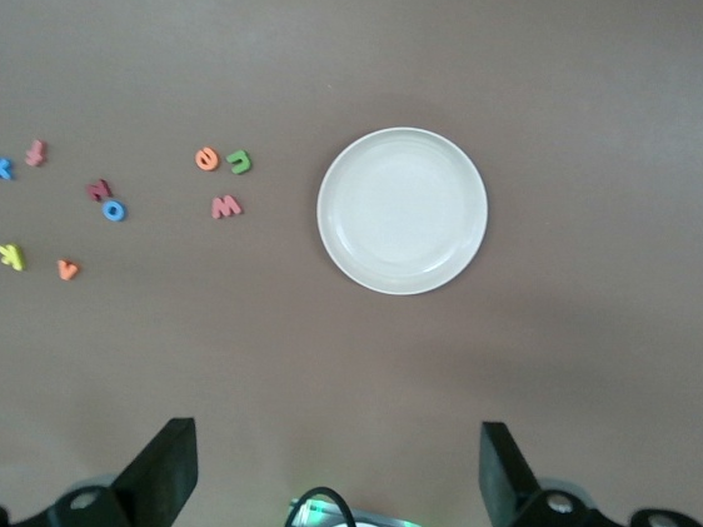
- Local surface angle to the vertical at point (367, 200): 88 degrees
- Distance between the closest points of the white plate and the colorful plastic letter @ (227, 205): 99 millimeters
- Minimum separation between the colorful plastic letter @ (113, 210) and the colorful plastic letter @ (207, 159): 112 millimeters
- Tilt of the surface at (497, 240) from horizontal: 0 degrees
